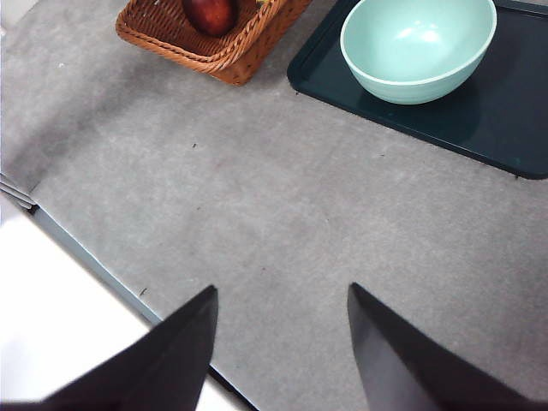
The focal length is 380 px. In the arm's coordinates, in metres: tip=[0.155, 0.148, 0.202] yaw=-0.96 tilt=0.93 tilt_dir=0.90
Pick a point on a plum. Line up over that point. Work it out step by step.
Plum: pixel (211, 13)
Going straight down, the gripper lands at: (370, 365)
Gap right in the image ≈ -0.128 m
Gap up in the image ≈ 0.357 m
Image right, in the arm's axes = (cos(yaw), sin(yaw)) = (cos(-0.96), sin(-0.96)) = (0.574, -0.819)
Image up, in the arm's axes = (-sin(yaw), cos(yaw)) = (0.819, 0.574)
Move = gap right * image right + gap up * image up = -0.128 * (0.574, -0.819) + 0.357 * (0.819, 0.574) = (0.219, 0.310) m
New position = tip + move = (0.155, 0.148) + (0.219, 0.310) = (0.374, 0.458) m
Distance to move = sqrt(0.219^2 + 0.310^2) = 0.380 m
Already lined up (within 0.02 m)? 0.380 >= 0.02, so no
